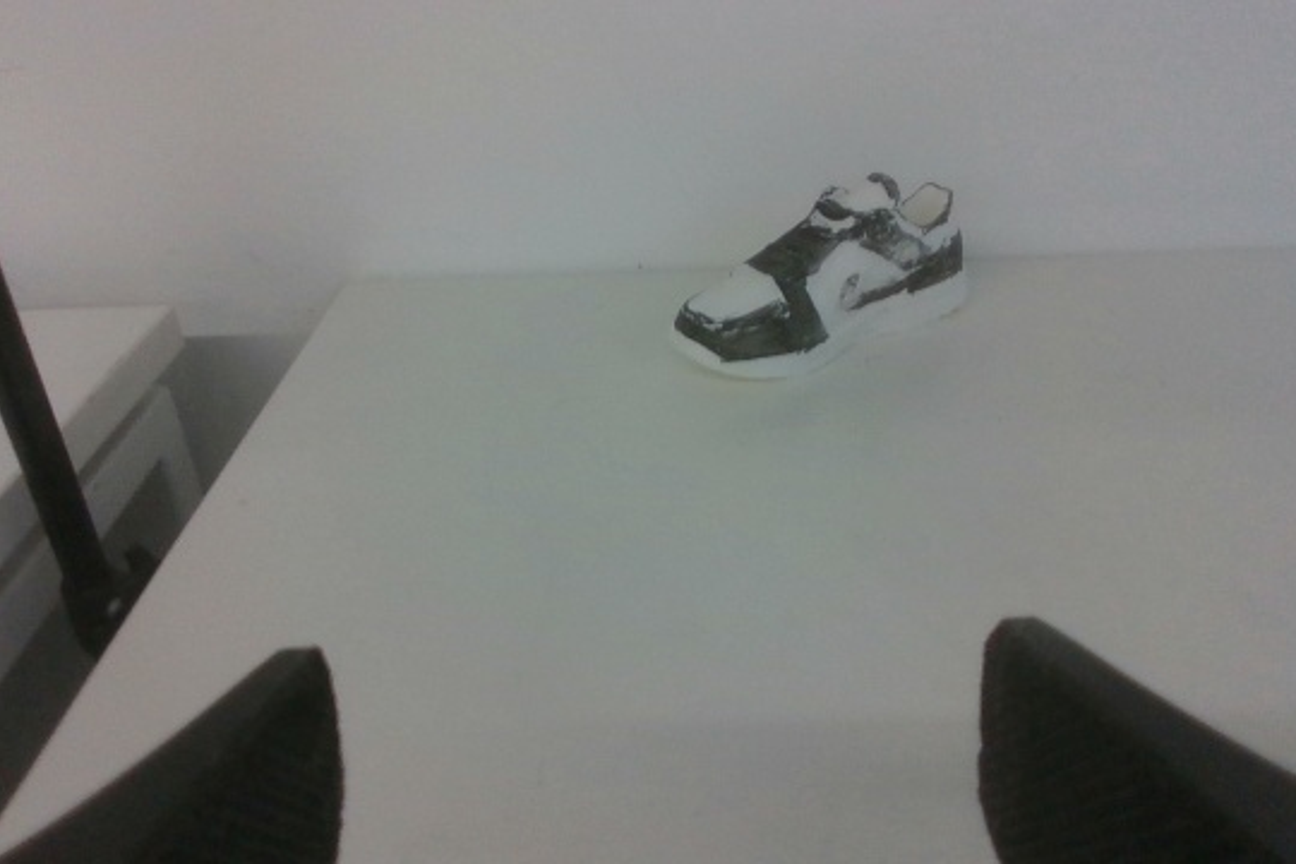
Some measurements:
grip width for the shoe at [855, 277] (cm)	6.7
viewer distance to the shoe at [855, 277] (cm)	52.3
